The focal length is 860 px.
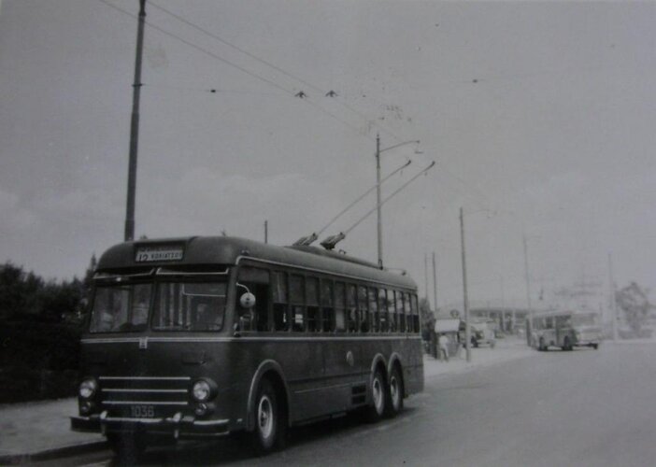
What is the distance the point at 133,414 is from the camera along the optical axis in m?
10.3

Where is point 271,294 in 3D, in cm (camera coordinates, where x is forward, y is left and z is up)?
(1170, 77, -84)

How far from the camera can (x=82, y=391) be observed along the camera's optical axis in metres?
10.6

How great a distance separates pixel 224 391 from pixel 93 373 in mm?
1765

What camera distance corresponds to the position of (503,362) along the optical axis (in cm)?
3966

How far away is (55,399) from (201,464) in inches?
370

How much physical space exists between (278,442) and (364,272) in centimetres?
485

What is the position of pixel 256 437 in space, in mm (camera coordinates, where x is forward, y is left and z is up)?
(10938, 912, -2606)

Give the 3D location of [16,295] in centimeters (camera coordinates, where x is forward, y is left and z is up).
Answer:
(2267, 825, -164)

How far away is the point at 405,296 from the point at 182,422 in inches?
353

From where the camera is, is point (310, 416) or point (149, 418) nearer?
point (149, 418)

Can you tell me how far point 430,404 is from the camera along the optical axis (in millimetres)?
18844

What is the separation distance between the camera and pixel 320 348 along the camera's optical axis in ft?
43.3

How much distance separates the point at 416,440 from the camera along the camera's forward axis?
12.4 metres

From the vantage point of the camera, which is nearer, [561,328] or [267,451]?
[267,451]

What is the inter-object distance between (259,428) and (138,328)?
79.1 inches

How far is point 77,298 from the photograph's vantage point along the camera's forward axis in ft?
74.6

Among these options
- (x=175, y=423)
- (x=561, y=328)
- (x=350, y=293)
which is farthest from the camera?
(x=561, y=328)

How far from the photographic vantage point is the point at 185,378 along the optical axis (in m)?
10.2

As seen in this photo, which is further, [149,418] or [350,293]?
[350,293]

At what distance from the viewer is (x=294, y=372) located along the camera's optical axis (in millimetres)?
12141

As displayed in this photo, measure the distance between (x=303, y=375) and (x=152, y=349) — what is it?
2808 millimetres

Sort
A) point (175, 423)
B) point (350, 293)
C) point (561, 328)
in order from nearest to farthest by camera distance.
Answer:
point (175, 423) → point (350, 293) → point (561, 328)
